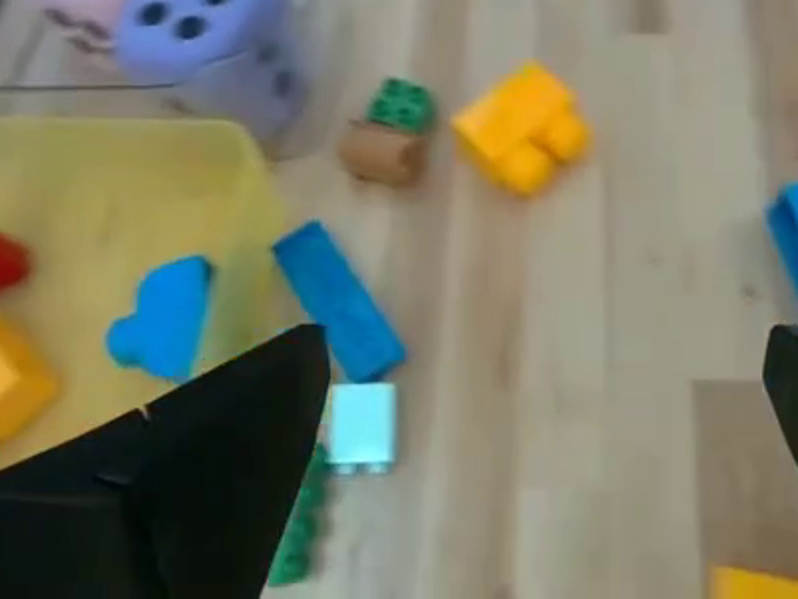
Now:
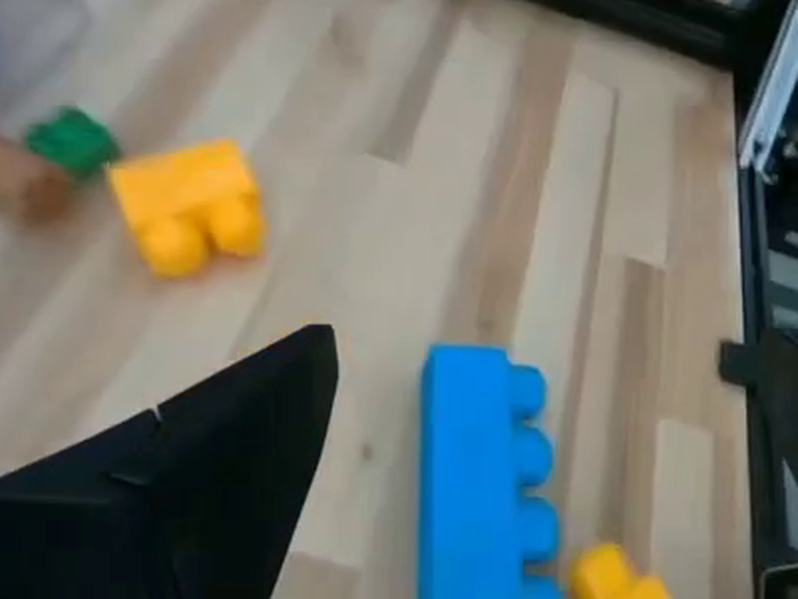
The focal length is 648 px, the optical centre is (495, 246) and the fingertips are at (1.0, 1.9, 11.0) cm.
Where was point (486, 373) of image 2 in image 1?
out of view
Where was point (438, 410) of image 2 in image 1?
out of view
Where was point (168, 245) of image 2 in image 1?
[525, 169]
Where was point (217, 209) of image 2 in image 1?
[552, 126]
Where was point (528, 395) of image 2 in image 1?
out of view
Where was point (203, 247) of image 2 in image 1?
[551, 162]
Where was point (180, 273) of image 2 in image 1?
[534, 190]
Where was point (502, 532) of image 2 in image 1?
out of view
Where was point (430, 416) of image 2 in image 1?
out of view
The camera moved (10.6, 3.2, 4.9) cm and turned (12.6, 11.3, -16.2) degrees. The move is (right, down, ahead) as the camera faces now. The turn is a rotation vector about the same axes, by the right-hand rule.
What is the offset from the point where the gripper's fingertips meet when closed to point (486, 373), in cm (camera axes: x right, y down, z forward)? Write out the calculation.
Same point in image 1: out of view, so can't triangulate
Depth by eye ≈ 30.8 cm
Right of the camera = (x - centre x) · depth / focal length = (486 - 495) · 30.8 / 648 = -0.4 cm
Down from the camera = (y - centre y) · depth / focal length = (373 - 246) · 30.8 / 648 = 6.0 cm
Offset = (right, down, depth) - fingertips = (-0.4, 6.0, 30.8) - (1.0, 1.9, 11.0) = (-1.4, 4.1, 19.8) cm
Between the fingers? no
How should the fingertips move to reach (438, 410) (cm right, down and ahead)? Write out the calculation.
Same point in image 1: out of view, so can't triangulate
Depth by eye ≈ 29.2 cm
Right of the camera = (x - centre x) · depth / focal length = (438 - 495) · 29.2 / 648 = -2.6 cm
Down from the camera = (y - centre y) · depth / focal length = (410 - 246) · 29.2 / 648 = 7.4 cm
Offset = (right, down, depth) - fingertips = (-2.6, 7.4, 29.2) - (1.0, 1.9, 11.0) = (-3.6, 5.5, 18.2) cm
Between the fingers? no
